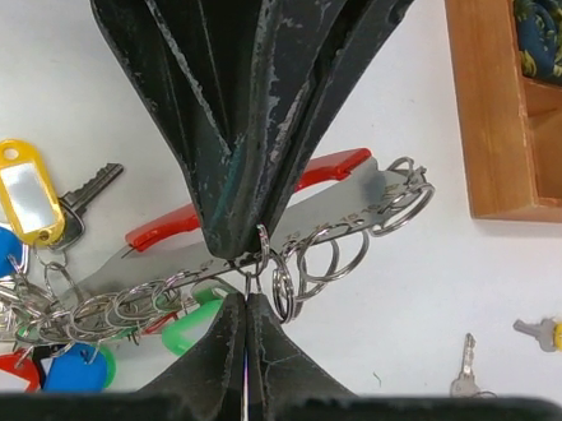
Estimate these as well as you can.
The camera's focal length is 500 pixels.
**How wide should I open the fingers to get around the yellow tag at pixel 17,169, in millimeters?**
21mm

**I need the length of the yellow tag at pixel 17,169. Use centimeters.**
4.6cm

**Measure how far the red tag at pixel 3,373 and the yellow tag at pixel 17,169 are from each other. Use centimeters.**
8.5cm

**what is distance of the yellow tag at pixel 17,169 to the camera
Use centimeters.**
21.1cm

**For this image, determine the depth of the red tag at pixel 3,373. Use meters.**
0.199m

